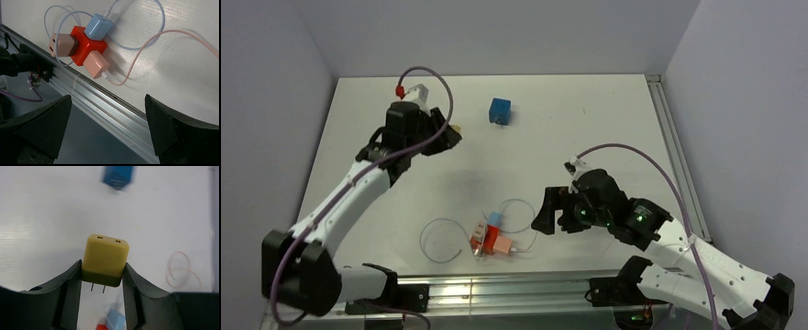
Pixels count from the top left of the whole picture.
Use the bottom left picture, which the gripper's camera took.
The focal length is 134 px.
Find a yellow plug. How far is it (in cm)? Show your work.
Pixel: (106, 253)
Edge pixels: (99, 284), (110, 237)
Span in pixels = sqrt((110 - 99)^2 + (284 - 237)^2) = 48 px
Physical span ≈ 4.7 cm
Distance = focal length * physical span / span in pixels = 134 * 4.7 / 48 = 13.1 cm
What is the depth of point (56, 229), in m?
0.298
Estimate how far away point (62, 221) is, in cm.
30.5
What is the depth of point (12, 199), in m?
0.259
